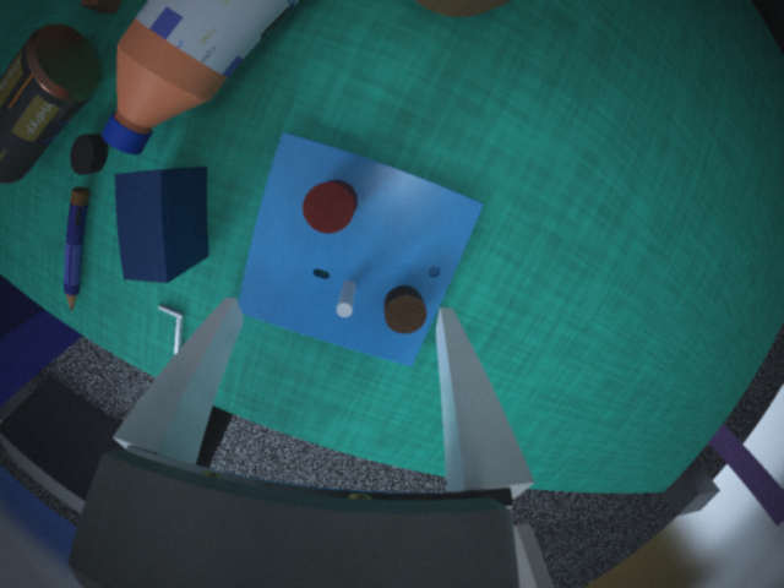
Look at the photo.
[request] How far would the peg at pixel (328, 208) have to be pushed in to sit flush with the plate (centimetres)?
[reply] 3.3
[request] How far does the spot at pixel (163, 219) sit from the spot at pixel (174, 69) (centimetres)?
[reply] 7.5
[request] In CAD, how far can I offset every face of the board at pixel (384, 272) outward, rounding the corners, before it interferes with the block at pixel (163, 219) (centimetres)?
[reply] 3.0
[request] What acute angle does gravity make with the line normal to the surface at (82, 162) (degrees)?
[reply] 1
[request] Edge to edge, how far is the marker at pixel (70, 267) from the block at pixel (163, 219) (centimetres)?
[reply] 7.5
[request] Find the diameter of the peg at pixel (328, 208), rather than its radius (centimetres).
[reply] 2.5
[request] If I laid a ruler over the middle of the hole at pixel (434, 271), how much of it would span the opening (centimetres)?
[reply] 0.7
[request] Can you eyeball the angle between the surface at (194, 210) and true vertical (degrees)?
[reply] 0
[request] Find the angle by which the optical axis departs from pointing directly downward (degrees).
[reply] 22
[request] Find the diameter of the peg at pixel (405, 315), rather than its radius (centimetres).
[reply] 2.5
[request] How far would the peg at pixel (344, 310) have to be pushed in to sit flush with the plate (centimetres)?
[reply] 3.5
